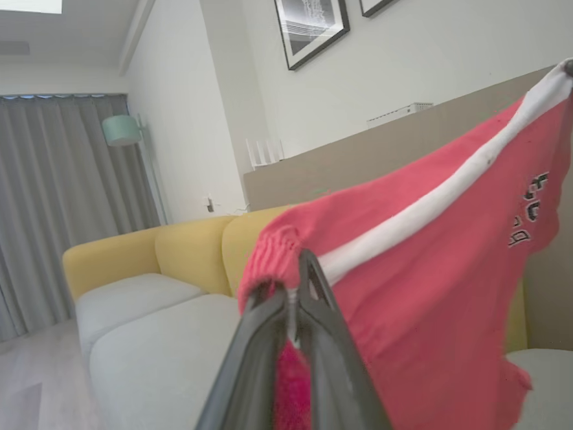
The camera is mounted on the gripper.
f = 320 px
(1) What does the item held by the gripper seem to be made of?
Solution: Fabric
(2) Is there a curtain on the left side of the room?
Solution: Yes, a grey curtain hangs on the left side.
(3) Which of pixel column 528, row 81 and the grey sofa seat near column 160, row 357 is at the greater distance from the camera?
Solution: the grey sofa seat near column 160, row 357
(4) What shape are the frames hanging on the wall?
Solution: Rectangular
